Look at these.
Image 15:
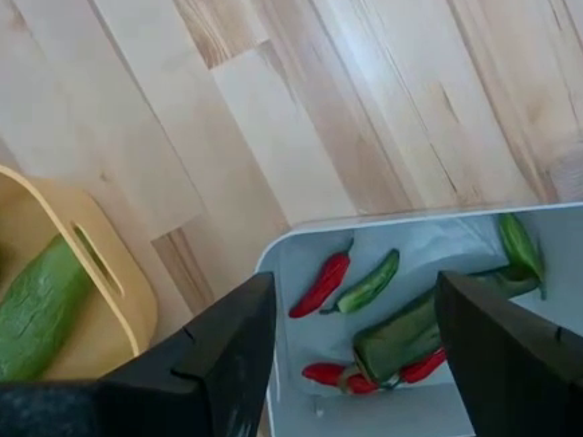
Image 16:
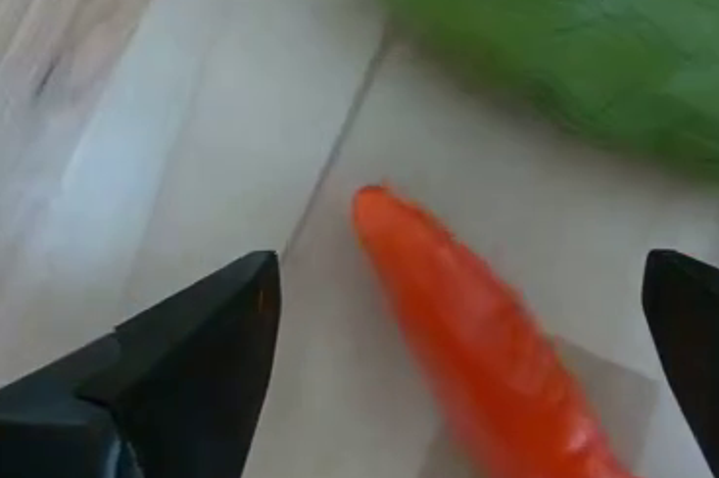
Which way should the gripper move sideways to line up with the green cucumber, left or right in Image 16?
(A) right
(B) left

(A)

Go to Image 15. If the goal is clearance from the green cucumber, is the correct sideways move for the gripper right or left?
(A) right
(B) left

(A)

